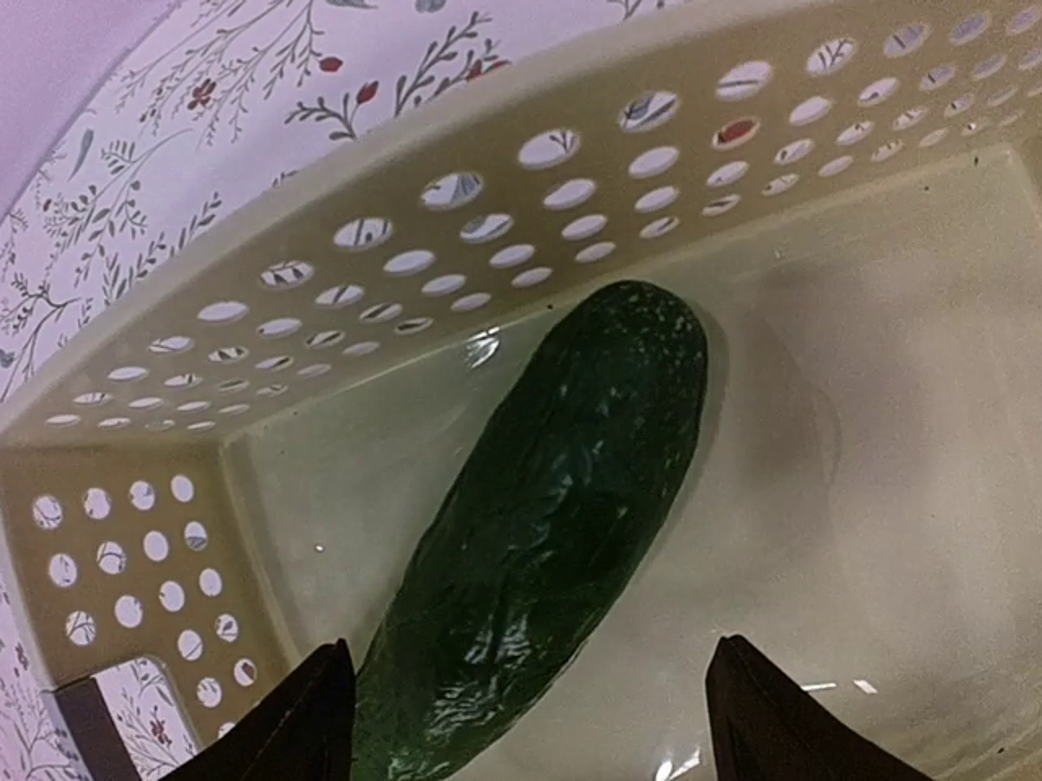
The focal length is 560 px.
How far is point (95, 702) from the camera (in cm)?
9.1
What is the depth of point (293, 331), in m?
0.10
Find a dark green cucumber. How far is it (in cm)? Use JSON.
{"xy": [556, 508], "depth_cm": 10.7}
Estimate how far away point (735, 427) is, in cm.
12.8
